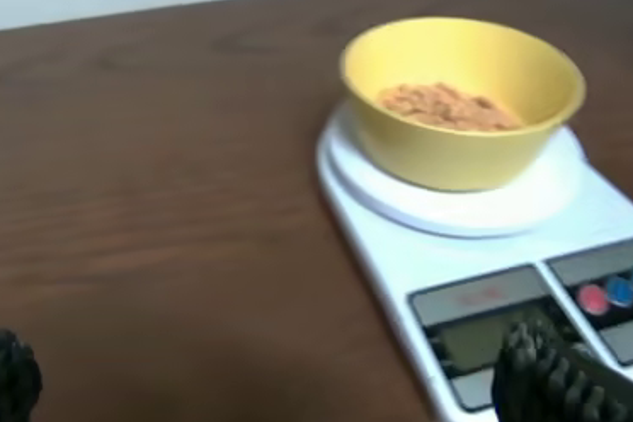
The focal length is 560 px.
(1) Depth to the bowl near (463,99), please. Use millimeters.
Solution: 325
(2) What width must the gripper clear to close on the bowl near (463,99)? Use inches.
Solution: 4.1
